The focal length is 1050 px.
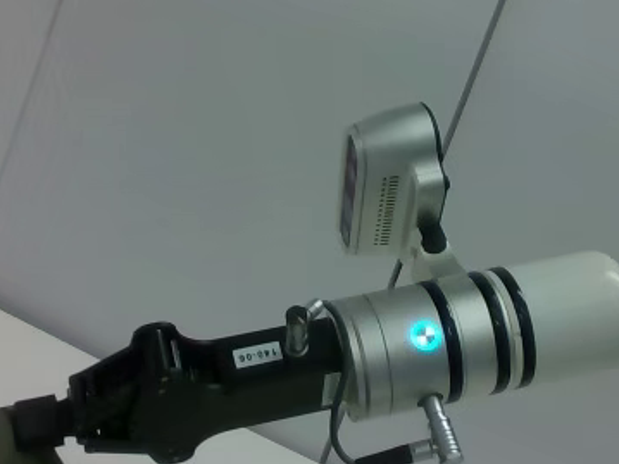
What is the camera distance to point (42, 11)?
96.6 centimetres

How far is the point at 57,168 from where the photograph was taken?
0.96 metres

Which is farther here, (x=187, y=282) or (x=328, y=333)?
(x=187, y=282)

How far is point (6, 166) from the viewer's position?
97.4 cm

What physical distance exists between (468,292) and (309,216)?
1.298 feet

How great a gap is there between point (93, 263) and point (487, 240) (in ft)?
1.16

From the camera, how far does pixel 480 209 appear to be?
838mm

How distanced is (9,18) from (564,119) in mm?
513

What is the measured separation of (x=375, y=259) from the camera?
0.86 metres

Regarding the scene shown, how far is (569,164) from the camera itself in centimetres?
81.8

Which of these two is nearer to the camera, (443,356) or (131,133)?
(443,356)

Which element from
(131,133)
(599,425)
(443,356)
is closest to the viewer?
(443,356)

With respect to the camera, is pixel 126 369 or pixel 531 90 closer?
pixel 126 369

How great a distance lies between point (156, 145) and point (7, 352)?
0.22 meters

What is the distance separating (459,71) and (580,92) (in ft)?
0.31

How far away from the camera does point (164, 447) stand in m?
0.51

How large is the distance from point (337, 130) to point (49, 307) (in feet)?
1.03

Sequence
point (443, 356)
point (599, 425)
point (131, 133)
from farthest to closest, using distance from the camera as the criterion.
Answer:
point (131, 133)
point (599, 425)
point (443, 356)

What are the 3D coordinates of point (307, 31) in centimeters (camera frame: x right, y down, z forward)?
(-0.1, -16.9, 88.7)

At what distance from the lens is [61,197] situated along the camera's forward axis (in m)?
0.96

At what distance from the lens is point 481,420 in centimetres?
83.1

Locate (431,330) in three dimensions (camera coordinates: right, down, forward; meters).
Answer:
(0.057, 0.046, 0.487)

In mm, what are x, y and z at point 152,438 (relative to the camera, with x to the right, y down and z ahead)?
(-75, 99, 501)
